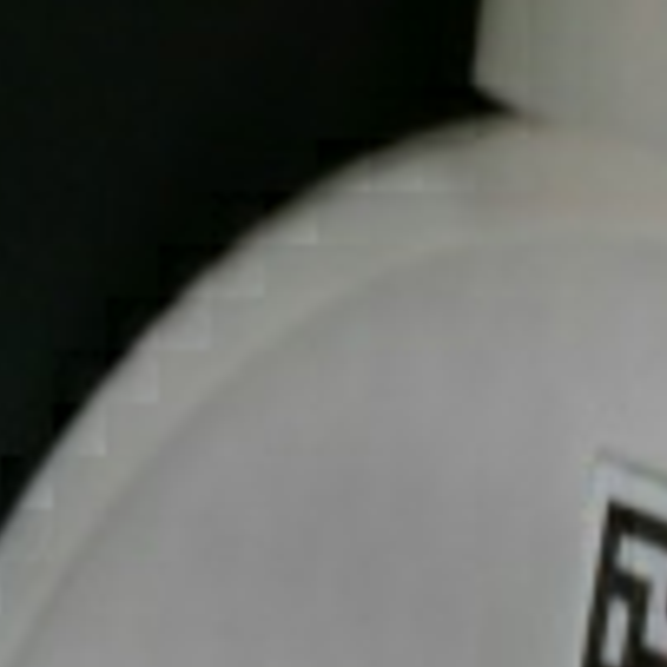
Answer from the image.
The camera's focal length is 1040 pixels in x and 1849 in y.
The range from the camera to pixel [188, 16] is 5.4 inches.
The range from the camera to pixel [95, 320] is 5.6 inches.
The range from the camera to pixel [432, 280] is 5.1 inches.
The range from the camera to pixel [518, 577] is 5.3 inches.
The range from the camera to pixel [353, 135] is 5.3 inches.
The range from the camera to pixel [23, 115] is 5.5 inches.
